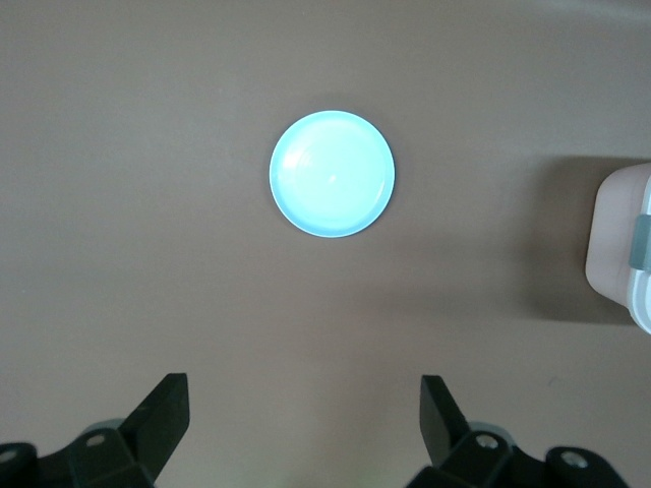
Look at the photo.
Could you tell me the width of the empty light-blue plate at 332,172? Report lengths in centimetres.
19.0 cm.
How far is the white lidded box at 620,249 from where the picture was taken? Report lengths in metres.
0.516 m.
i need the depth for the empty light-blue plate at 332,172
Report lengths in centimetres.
60.2 cm.
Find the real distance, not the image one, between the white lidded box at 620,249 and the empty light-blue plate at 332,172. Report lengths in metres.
0.408 m.
